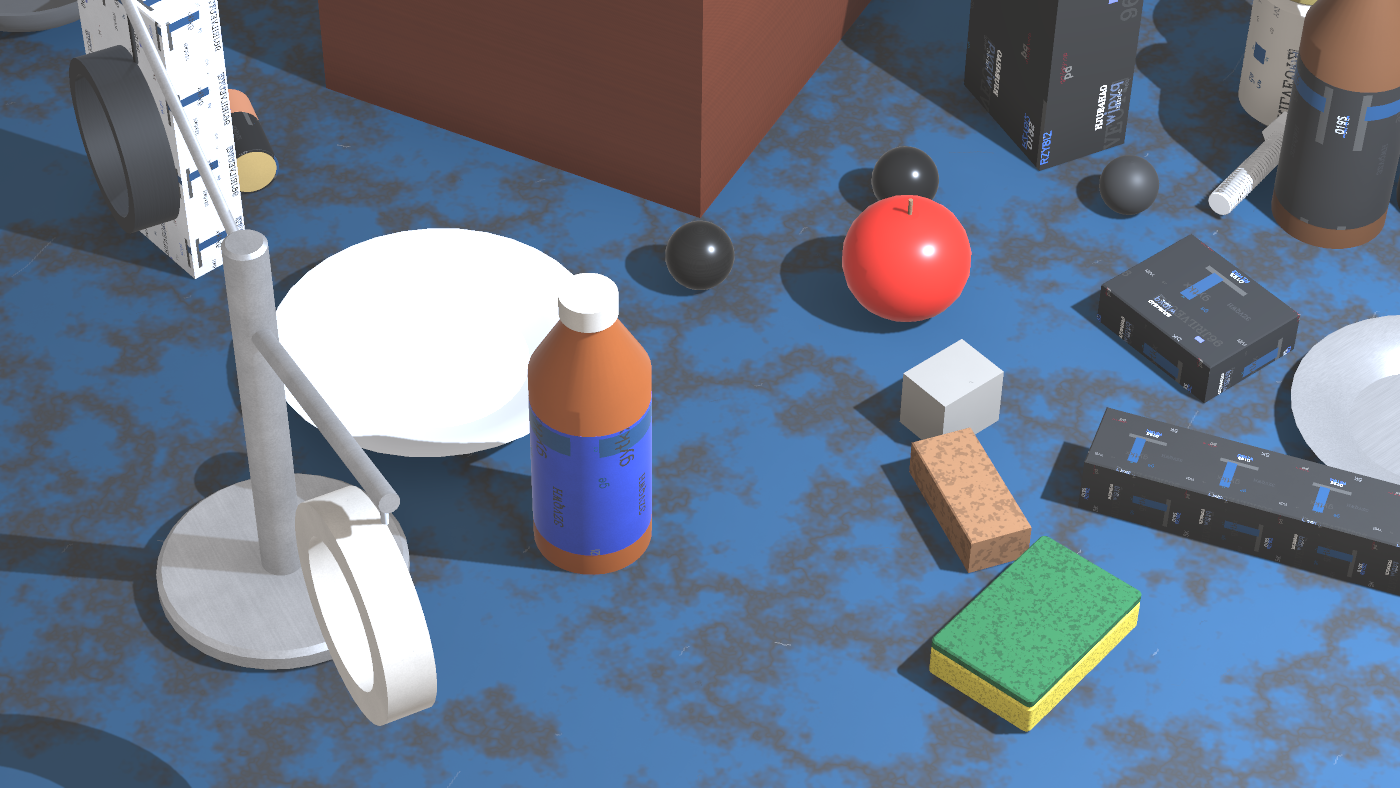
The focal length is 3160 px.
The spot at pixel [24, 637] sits 1.63 m from the camera.
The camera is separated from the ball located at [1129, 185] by 1.85 m.
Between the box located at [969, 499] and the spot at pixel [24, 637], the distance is 0.50 m.
